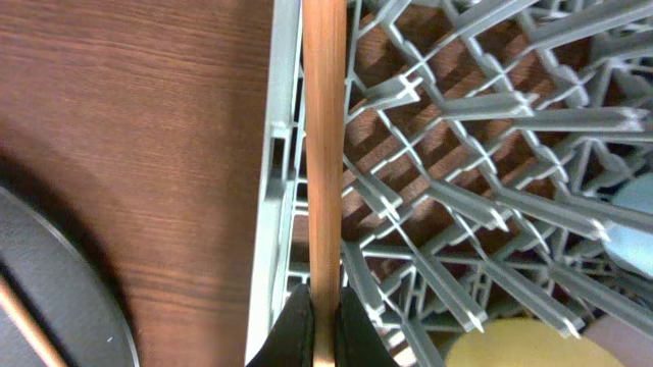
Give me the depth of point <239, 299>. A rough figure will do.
26 centimetres.
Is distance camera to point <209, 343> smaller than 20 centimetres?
No.
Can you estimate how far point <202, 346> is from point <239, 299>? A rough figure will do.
5 centimetres.
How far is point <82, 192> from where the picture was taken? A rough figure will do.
23 centimetres.
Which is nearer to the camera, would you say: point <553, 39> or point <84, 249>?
Point <553, 39>.
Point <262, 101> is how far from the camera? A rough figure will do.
23 centimetres.
